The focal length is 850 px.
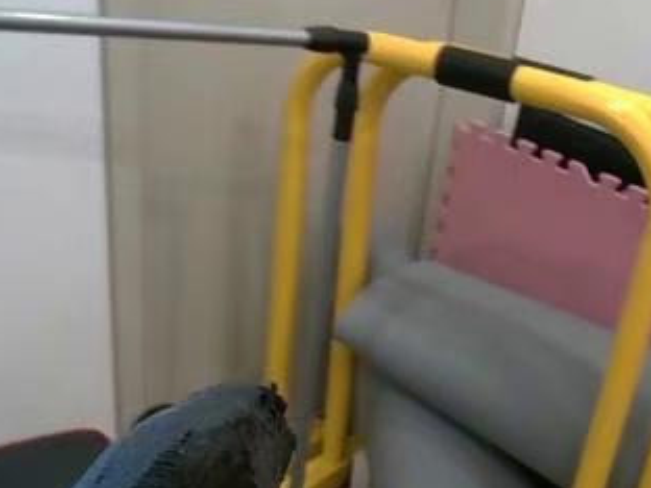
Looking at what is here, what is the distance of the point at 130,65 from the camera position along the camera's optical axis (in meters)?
1.038

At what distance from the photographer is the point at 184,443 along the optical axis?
0.080 meters

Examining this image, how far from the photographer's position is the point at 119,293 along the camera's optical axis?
1124mm

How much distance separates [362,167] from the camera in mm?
1176

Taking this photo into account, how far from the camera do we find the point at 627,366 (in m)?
0.934

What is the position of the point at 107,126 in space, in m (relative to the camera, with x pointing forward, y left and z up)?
(1.043, 0.247, 0.134)

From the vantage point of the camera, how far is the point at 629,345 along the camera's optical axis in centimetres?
92.7

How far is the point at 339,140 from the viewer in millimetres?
941

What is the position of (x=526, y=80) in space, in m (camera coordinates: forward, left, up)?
(0.929, -0.222, 0.181)

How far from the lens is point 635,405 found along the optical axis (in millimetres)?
1008

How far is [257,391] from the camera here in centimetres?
9.6
